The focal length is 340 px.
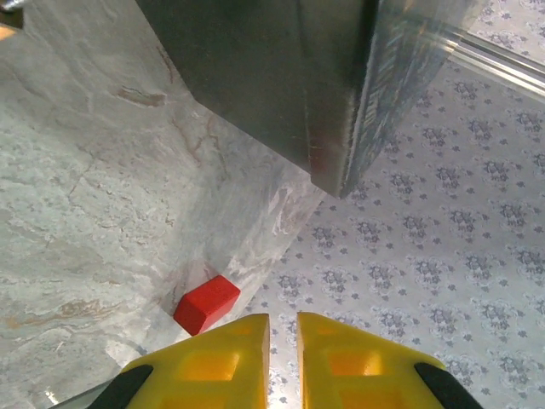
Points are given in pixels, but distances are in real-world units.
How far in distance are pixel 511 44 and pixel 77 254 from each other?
77.8cm

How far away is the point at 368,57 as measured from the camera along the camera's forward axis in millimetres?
61

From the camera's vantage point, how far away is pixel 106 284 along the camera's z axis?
0.189 m

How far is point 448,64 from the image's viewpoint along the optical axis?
2.244ft

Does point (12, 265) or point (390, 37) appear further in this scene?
point (12, 265)

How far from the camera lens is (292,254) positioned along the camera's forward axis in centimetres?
65.9

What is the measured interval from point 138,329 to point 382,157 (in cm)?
55.4

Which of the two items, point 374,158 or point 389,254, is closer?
point 374,158

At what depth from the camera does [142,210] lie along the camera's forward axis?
0.583 ft

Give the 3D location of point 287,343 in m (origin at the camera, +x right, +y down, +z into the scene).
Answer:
(0.020, 0.260, 0.625)

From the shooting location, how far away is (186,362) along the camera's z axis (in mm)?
66

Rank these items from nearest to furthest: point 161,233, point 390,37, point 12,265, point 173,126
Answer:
point 390,37
point 12,265
point 173,126
point 161,233

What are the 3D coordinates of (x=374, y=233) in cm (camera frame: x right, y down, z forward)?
(18.7, 5.4, 64.1)

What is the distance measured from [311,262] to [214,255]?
0.373 m

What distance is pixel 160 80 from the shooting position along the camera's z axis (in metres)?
0.137

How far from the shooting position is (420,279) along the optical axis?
0.609 m

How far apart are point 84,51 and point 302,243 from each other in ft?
1.904

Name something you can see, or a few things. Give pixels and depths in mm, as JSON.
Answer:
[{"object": "small red block", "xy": [207, 304], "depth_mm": 304}]
